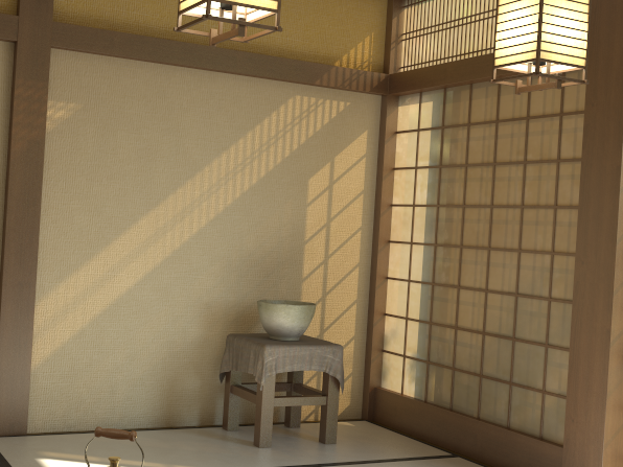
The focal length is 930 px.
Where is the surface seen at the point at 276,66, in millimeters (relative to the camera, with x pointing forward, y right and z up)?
(5923, -225, 1070)

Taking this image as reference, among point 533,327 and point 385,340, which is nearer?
point 533,327

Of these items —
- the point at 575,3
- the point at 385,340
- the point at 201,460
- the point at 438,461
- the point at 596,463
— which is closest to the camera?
the point at 575,3

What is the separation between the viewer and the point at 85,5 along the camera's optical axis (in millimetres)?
5363

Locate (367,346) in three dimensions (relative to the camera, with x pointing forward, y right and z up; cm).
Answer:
(640, 38, -78)

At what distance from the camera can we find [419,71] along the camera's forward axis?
238 inches

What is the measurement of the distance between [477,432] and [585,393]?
36.4 inches

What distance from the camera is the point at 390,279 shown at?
6.36 m

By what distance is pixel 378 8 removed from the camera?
6382mm

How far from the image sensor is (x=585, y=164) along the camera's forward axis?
4.78 meters

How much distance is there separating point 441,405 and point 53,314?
7.99 feet

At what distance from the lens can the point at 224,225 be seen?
5.86m

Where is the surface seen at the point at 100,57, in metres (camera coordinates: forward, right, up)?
(5.42, -1.25, 1.04)

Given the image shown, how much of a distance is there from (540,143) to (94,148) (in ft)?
8.39

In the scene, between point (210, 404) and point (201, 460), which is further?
point (210, 404)

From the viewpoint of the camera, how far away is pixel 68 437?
522 centimetres

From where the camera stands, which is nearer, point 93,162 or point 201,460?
point 201,460

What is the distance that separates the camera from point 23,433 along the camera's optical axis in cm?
519

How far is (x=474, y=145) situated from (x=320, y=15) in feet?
4.54

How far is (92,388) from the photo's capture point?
5462 millimetres

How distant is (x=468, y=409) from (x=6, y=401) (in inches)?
106

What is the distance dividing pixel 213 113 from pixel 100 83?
0.74 metres

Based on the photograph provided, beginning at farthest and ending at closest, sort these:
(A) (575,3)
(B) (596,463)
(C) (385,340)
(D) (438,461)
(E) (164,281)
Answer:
(C) (385,340), (E) (164,281), (D) (438,461), (B) (596,463), (A) (575,3)
